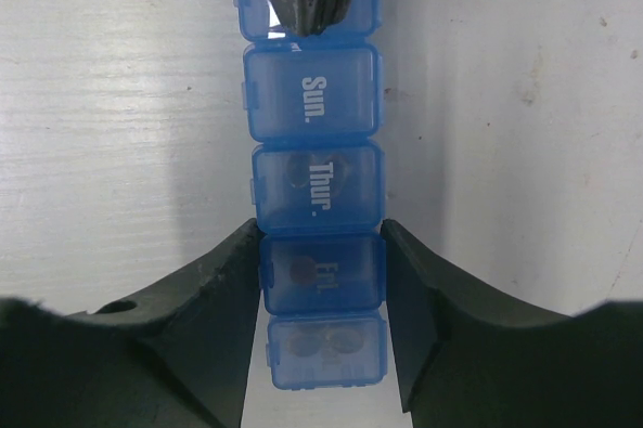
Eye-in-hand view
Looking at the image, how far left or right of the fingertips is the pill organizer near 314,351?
left 0.1 inches
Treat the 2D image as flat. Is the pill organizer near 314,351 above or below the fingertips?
below
